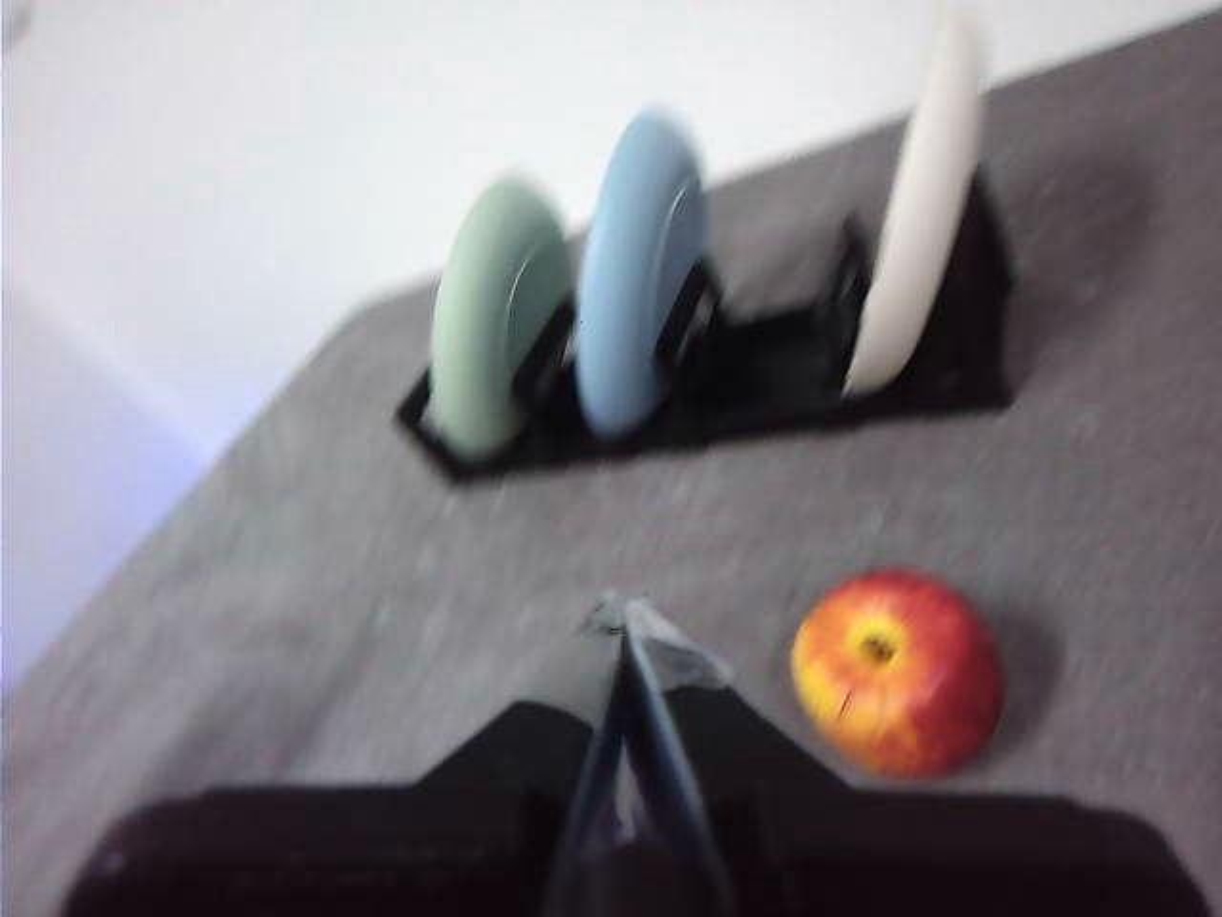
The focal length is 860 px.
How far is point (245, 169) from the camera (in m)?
1.004
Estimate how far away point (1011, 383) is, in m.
0.450
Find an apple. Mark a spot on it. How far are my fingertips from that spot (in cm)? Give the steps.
Where the fingertips would meet: at (625, 621), depth ~ 13.4 cm
Apple: at (898, 669), depth ~ 29.5 cm
Forward = object depth - fingertip depth = 29.5 - 13.4 = 16.1 cm
Right of the fingertips ~ 9.3 cm
Down from the fingertips ~ 4.7 cm
Total distance = sqrt(forward**2 + right**2 + down**2) = sqrt(16.1**2 + 9.3**2 + 4.7**2) = 19.2 cm
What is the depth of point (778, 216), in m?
0.721
